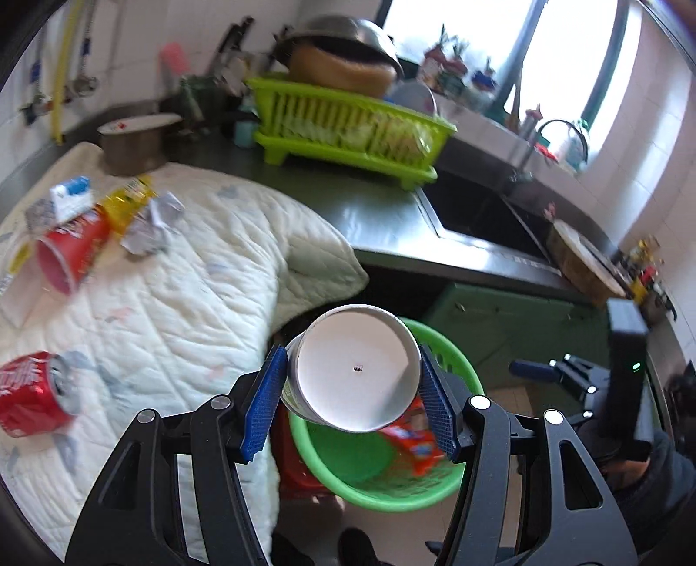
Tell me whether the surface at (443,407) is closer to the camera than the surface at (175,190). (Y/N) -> Y
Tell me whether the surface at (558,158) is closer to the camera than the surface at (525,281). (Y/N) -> N
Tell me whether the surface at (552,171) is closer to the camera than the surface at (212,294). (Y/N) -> N
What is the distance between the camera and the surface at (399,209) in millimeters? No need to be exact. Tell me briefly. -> Roughly 500 millimeters from the viewpoint.
